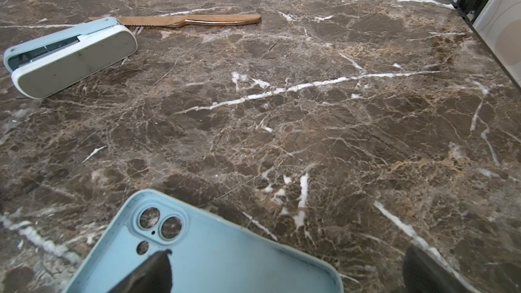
- Would nudging the camera leftward bring the pale blue stapler closer to the middle of the view?
A) no
B) yes
- B
- If a vertical line through the gripper splits the frame and I delete the piece lacking the pale blue stapler, is it the left or right piece that gets deleted?
A) left
B) right
- B
